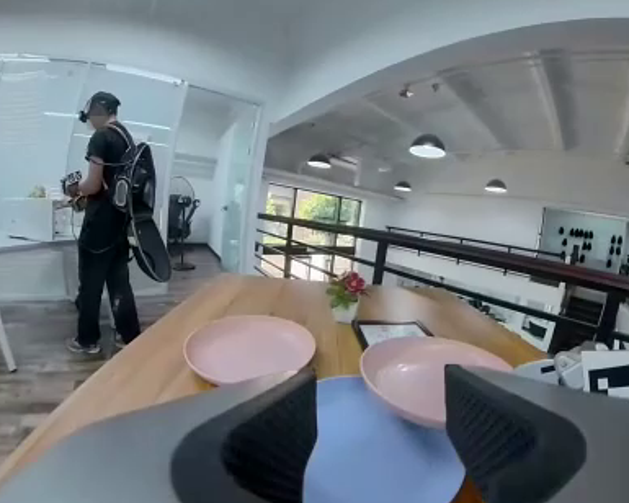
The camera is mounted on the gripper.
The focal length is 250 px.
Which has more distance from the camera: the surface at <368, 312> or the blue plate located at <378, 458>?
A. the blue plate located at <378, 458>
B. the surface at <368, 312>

B. the surface at <368, 312>

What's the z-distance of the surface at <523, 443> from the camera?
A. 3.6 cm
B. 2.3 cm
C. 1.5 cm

A. 3.6 cm

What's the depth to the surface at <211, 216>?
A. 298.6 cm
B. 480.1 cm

B. 480.1 cm

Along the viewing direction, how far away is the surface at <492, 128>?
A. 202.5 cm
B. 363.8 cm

B. 363.8 cm

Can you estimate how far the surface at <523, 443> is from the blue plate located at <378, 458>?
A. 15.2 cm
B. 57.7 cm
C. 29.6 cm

C. 29.6 cm

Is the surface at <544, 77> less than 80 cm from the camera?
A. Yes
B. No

B. No

